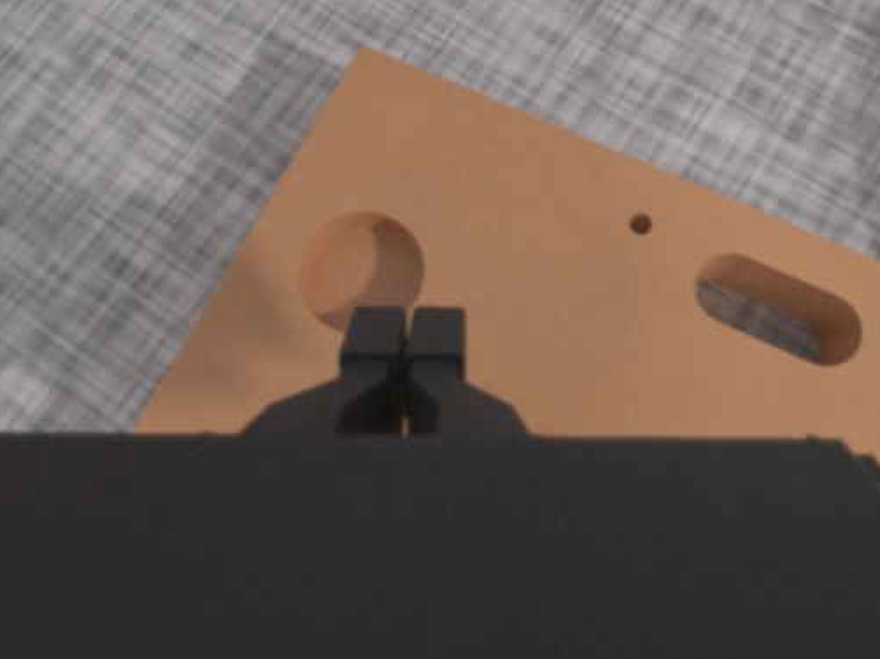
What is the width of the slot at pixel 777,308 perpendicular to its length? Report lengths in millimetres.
17 millimeters

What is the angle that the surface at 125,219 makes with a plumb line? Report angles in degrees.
90°

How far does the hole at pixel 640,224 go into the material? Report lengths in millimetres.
7 millimeters

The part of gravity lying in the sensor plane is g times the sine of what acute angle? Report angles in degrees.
13°

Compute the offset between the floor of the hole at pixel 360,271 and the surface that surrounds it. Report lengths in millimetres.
10 millimeters

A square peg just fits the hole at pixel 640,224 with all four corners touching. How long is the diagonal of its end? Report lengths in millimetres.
5 millimeters

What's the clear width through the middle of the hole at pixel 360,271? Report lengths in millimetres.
29 millimeters

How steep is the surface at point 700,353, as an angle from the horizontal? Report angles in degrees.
0°

